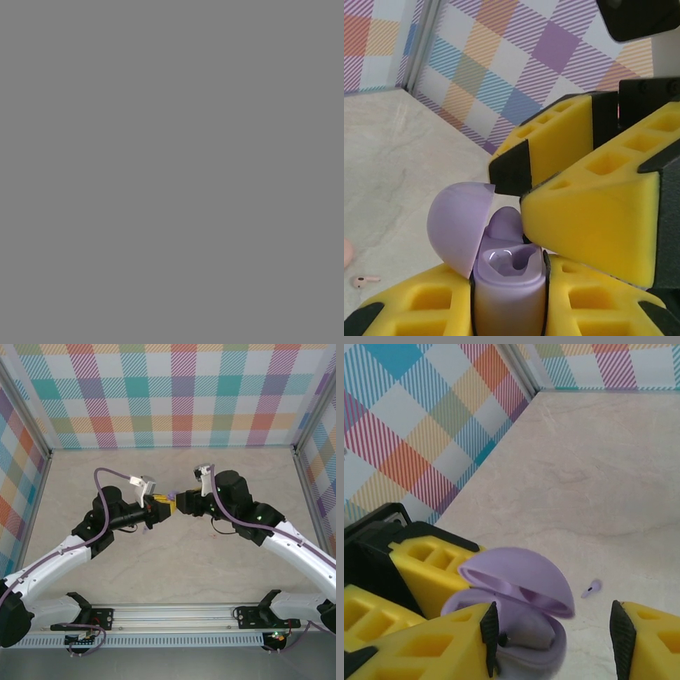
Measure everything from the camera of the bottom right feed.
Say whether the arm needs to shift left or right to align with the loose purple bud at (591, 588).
Right.
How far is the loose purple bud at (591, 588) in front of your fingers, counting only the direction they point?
252 mm.
